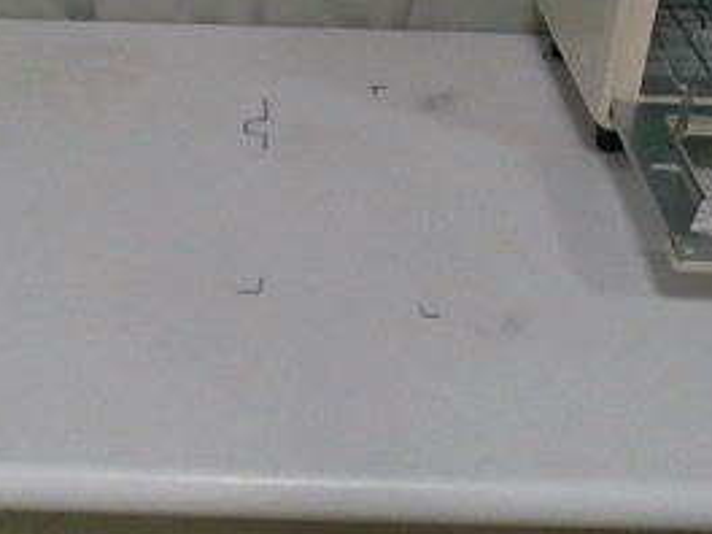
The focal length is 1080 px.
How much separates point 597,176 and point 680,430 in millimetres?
223

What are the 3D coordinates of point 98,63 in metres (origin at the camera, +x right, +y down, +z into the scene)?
(-0.190, -0.150, 0.774)

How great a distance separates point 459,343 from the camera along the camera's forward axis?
0.526m

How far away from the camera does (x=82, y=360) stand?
49.9 centimetres

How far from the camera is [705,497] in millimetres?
457

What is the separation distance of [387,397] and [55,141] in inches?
12.13

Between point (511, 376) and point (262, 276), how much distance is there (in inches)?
5.42

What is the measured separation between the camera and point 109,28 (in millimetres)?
820

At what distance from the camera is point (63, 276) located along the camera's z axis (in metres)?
0.547

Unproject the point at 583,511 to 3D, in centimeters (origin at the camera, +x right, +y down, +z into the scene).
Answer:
(9.1, 9.7, 44.8)

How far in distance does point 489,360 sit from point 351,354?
65 millimetres

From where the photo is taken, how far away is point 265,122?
0.715 meters

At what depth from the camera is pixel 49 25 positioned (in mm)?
823

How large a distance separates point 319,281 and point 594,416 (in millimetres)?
153

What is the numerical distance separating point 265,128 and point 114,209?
0.141 m

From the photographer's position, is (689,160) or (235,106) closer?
(689,160)

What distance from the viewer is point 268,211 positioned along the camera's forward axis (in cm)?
61.3

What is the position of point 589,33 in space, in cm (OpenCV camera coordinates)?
(14.2, -14.3, 65.9)

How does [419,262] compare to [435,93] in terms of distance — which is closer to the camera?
[419,262]

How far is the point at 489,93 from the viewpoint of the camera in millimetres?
765
